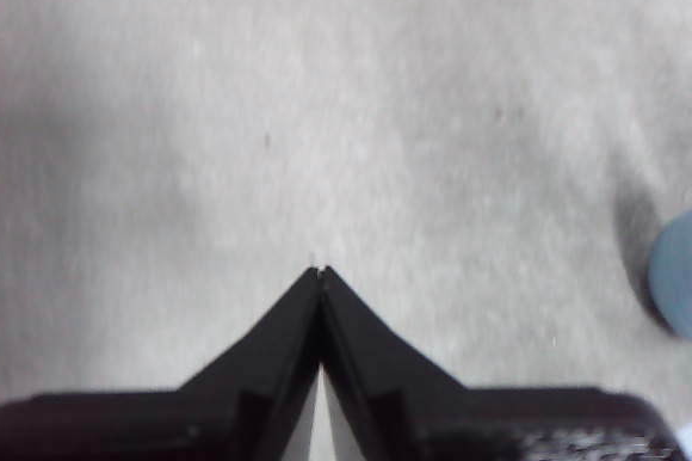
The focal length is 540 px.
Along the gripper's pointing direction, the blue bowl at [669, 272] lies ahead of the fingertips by 22.8 centimetres.
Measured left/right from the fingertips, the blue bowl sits 25.2 centimetres right.
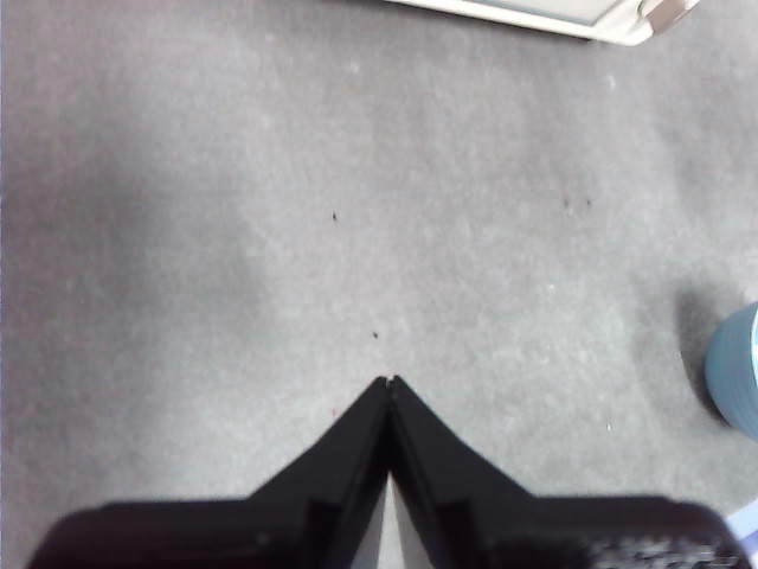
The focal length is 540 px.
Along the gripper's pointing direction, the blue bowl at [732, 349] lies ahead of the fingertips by 23.6 centimetres.
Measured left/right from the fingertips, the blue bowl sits 25.0 centimetres right.
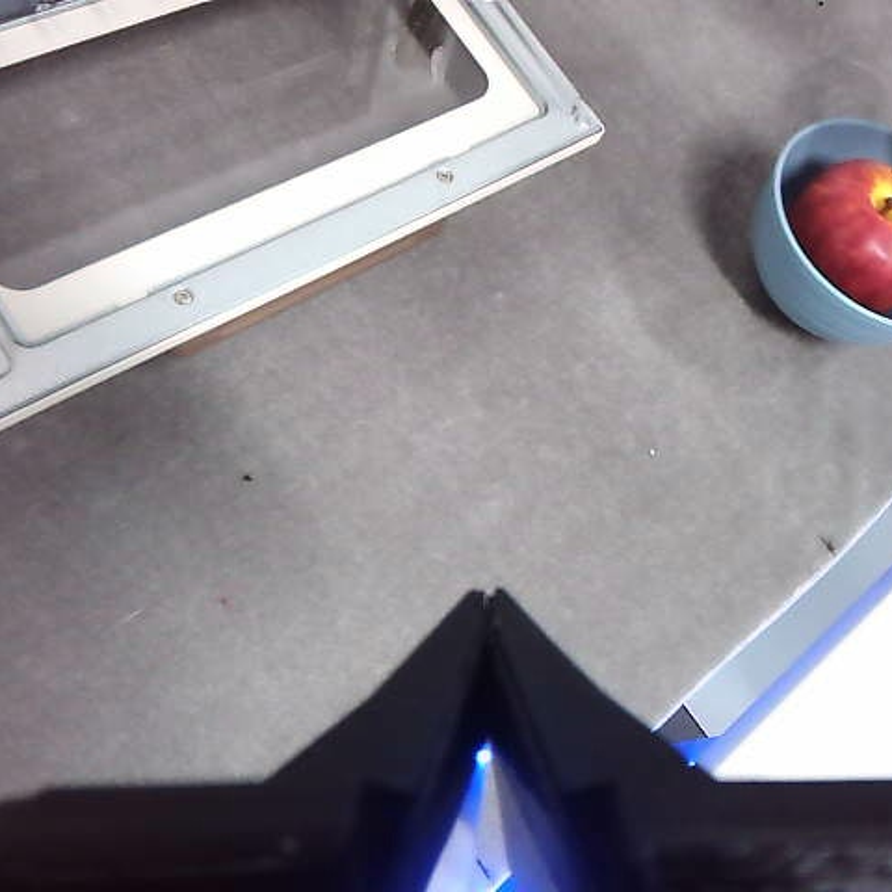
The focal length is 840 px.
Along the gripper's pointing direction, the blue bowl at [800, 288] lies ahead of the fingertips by 28.9 centimetres.
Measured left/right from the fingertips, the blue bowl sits 14.9 centimetres right.
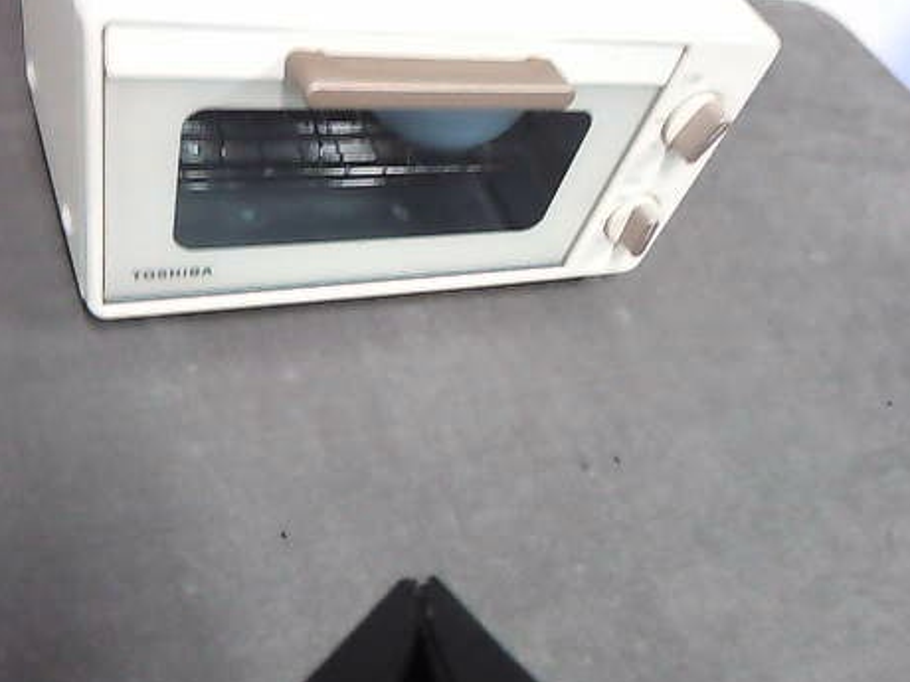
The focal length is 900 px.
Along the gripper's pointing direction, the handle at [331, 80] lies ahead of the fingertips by 28.2 centimetres.
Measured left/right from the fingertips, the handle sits 3.6 centimetres left.
